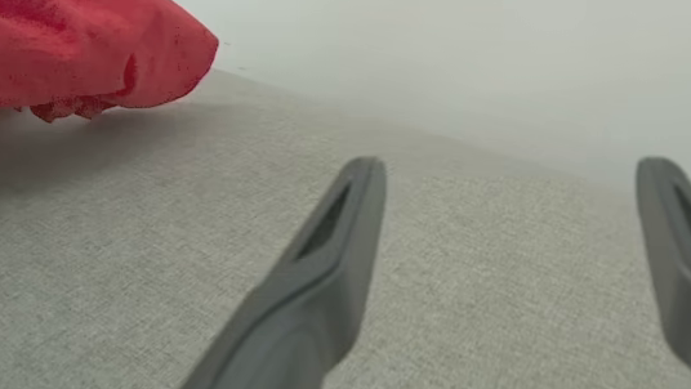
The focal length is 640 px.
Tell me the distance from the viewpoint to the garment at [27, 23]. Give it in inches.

Roughly 13.6 in.

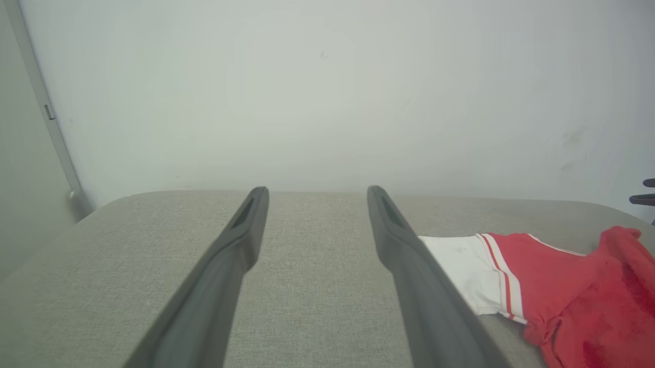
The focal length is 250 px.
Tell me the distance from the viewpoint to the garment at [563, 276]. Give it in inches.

Roughly 10.6 in.

